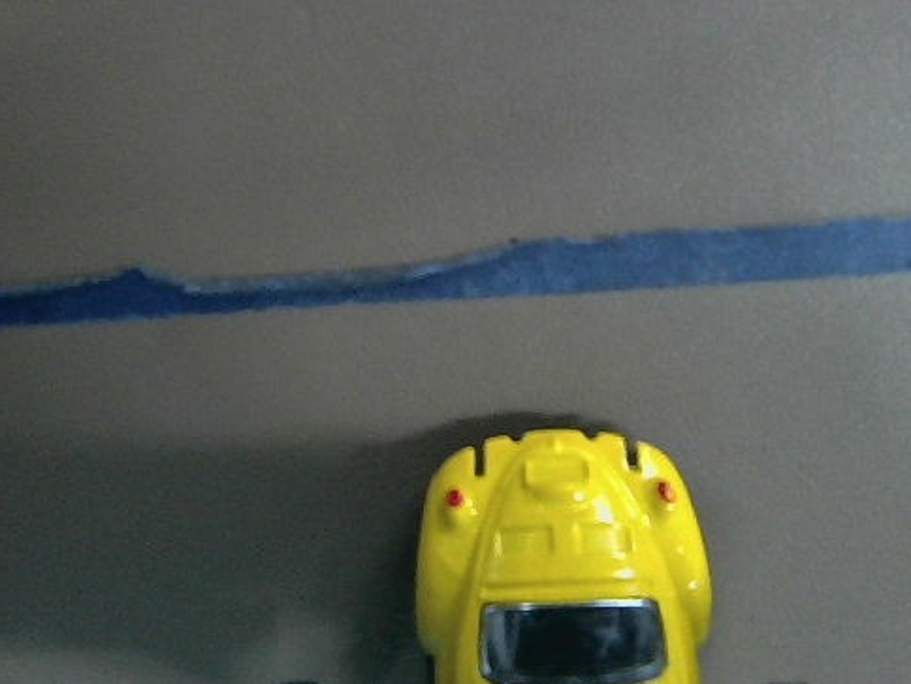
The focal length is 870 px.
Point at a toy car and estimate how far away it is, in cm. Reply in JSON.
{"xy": [565, 571], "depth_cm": 12.5}
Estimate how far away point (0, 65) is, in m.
0.140
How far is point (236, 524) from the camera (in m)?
0.156
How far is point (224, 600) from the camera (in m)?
0.159
